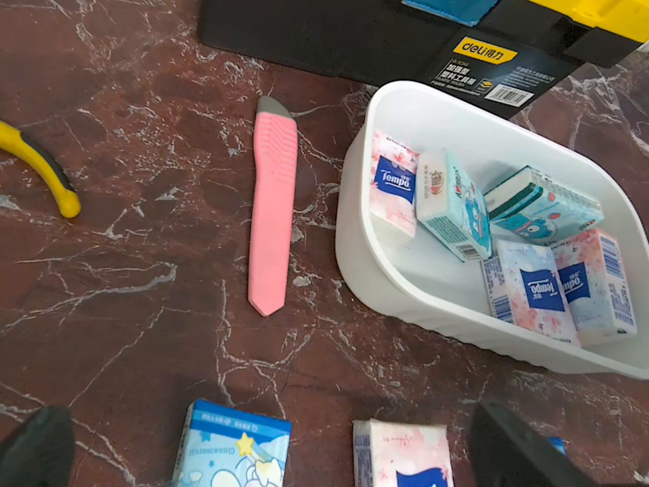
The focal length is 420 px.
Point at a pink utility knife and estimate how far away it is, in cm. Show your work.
Location: (273, 119)
Edges: (268, 315), (277, 101)
Apparent span = sqrt((277 - 268)^2 + (315 - 101)^2) = 214 px
Real span ≈ 15.4 cm
Distance = focal length * real span / apparent span = 420 * 15.4 / 214 = 30.2 cm
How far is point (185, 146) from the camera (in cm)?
30.8
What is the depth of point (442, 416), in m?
0.280
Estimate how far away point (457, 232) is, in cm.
30.4
